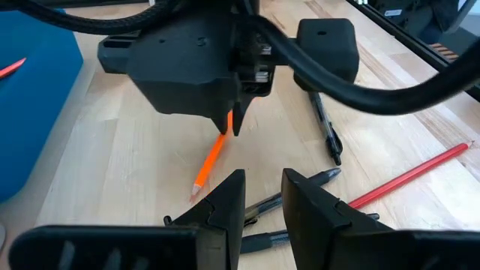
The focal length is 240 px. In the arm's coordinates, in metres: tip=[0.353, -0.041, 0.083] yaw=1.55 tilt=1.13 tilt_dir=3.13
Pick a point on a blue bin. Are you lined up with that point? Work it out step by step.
Blue bin: at (35, 88)
Going straight down, the gripper lands at: (258, 250)
Gap right in the image ≈ -0.211 m
Gap up in the image ≈ 0.133 m
Image right, in the arm's axes = (cos(yaw), sin(yaw)) = (cos(1.55), sin(1.55)) = (0.021, 1.000)
Image up, in the arm's axes = (-sin(yaw), cos(yaw)) = (-1.000, 0.021)
Move = gap right × image right + gap up × image up = -0.211 × (0.021, 1.000) + 0.133 × (-1.000, 0.021) = (-0.137, -0.208) m
Goal = tip + move = (0.353, -0.041) + (-0.137, -0.208) = (0.216, -0.249) m
Length of the move = √((-0.137)² + (-0.208)²) = 0.249 m
Lined up (within 0.02 m)? 0.249 ≥ 0.02, so no
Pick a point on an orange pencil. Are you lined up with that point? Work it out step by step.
Orange pencil: at (208, 163)
Going straight down, the gripper lands at: (258, 250)
Gap right in the image ≈ -0.043 m
Gap up in the image ≈ 0.076 m
Image right, in the arm's axes = (cos(yaw), sin(yaw)) = (cos(1.55), sin(1.55)) = (0.021, 1.000)
Image up, in the arm's axes = (-sin(yaw), cos(yaw)) = (-1.000, 0.021)
Move = gap right × image right + gap up × image up = -0.043 × (0.021, 1.000) + 0.076 × (-1.000, 0.021) = (-0.077, -0.041) m
Goal = tip + move = (0.353, -0.041) + (-0.077, -0.041) = (0.276, -0.082) m
Length of the move = √((-0.077)² + (-0.041)²) = 0.087 m
Lined up (within 0.02 m)? 0.087 ≥ 0.02, so no
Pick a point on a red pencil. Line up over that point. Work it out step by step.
Red pencil: at (418, 171)
Going straight down, the gripper lands at: (258, 250)
Gap right in the image ≈ 0.148 m
Gap up in the image ≈ 0.067 m
Image right, in the arm's axes = (cos(yaw), sin(yaw)) = (cos(1.55), sin(1.55)) = (0.021, 1.000)
Image up, in the arm's axes = (-sin(yaw), cos(yaw)) = (-1.000, 0.021)
Move = gap right × image right + gap up × image up = 0.148 × (0.021, 1.000) + 0.067 × (-1.000, 0.021) = (-0.064, 0.149) m
Goal = tip + move = (0.353, -0.041) + (-0.064, 0.149) = (0.289, 0.108) m
Length of the move = √((-0.064)² + 0.149²) = 0.162 m
Lined up already (within 0.02 m)? 0.162 ≥ 0.02, so no
